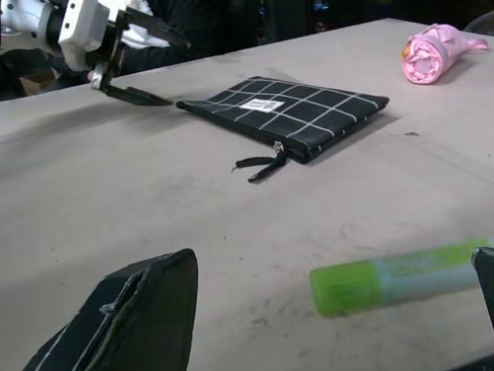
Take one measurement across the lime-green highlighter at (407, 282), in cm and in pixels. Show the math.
Actual size ≈ 2.4 cm
Endpoints: (403, 255), (411, 299)
Size in the image = √((411 − 403)² + (299 − 255)²) = 45 px
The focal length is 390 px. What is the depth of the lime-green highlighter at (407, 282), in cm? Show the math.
Depth = focal length × actual size ÷ size in the image = 390 × 2.4 ÷ 45 = 20.8 cm
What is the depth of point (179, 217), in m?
0.294
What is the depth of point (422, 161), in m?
0.328
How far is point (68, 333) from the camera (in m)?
0.062
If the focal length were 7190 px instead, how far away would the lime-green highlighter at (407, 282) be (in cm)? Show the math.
Depth = focal length × actual size ÷ size in the image = 7190 × 2.4 ÷ 45 = 383.5 cm
